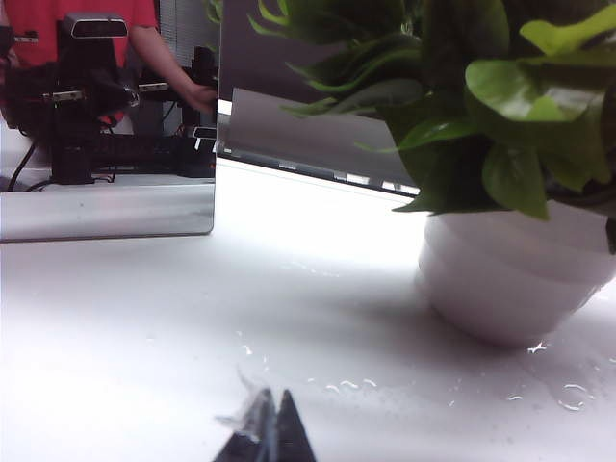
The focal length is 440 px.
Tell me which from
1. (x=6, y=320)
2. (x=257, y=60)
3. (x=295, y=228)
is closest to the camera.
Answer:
(x=6, y=320)

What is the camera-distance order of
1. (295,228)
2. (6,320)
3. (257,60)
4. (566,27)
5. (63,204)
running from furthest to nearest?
(257,60) > (295,228) > (63,204) > (6,320) > (566,27)

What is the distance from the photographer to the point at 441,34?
20.2 cm

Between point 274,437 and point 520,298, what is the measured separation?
262 millimetres

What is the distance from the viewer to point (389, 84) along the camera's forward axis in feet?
0.765

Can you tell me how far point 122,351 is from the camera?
26.7 cm

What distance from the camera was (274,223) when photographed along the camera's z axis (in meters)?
0.420

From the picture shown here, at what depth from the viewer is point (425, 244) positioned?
36.0 centimetres

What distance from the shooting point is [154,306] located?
0.302m

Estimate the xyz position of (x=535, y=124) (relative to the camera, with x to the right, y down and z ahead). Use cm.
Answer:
(8.2, -4.0, 16.5)

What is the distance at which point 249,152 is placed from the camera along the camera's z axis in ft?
1.783

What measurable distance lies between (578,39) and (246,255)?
27.7cm

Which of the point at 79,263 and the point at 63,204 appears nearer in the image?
the point at 79,263

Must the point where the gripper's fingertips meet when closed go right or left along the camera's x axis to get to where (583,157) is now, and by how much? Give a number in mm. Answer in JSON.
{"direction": "right", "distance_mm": 113}

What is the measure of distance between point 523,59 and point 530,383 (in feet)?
0.776

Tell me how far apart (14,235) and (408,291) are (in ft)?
1.028

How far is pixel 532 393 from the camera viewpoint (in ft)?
1.009

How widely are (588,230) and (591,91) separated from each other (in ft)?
0.404

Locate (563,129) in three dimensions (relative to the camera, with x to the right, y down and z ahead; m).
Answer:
(0.092, -0.038, 0.163)

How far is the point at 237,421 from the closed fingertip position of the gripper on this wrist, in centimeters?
16.8

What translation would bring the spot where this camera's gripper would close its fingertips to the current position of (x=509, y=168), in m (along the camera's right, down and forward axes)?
(0.096, -0.066, 0.102)

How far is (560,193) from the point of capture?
22.0cm

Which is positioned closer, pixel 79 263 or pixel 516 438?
pixel 516 438

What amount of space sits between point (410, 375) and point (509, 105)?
0.196 metres

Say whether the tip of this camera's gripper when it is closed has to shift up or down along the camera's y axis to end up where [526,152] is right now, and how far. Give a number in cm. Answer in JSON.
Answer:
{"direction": "up", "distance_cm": 7.2}

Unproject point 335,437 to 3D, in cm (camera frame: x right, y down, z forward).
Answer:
(1.1, 11.6, 24.9)
